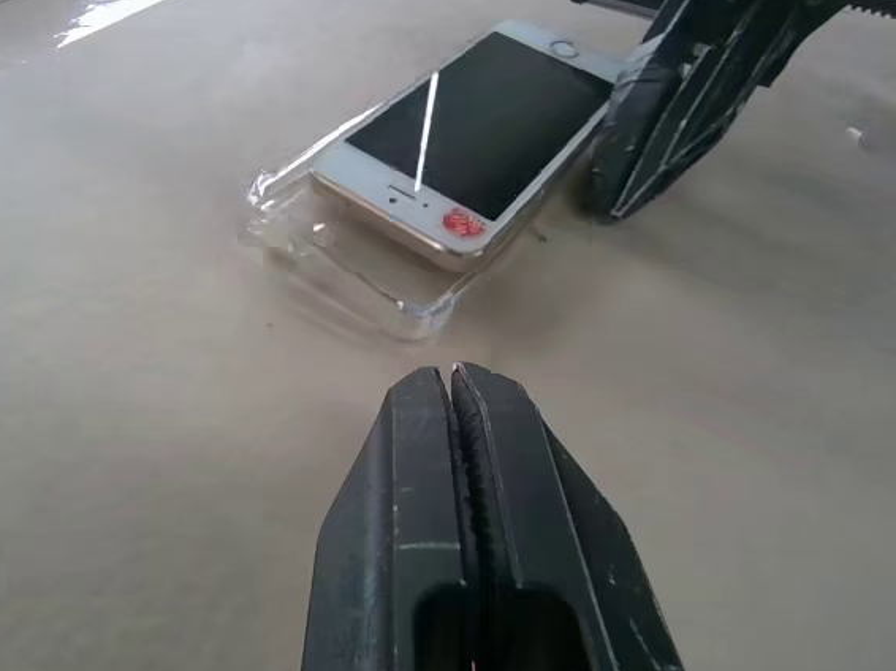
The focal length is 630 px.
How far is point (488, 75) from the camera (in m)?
0.194
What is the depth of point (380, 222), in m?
0.151
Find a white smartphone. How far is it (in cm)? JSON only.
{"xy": [447, 165], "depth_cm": 16.5}
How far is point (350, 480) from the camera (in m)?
0.072
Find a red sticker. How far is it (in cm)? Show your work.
Position in the image: (464, 225)
Endpoints: (444, 215), (481, 234)
Size in pixels = sqrt((481 - 444)^2 + (234 - 215)^2) = 42 px
Actual size: about 1.0 cm
Depth = focal length * actual size / size in pixels = 630 * 1.0 / 42 = 15.0 cm
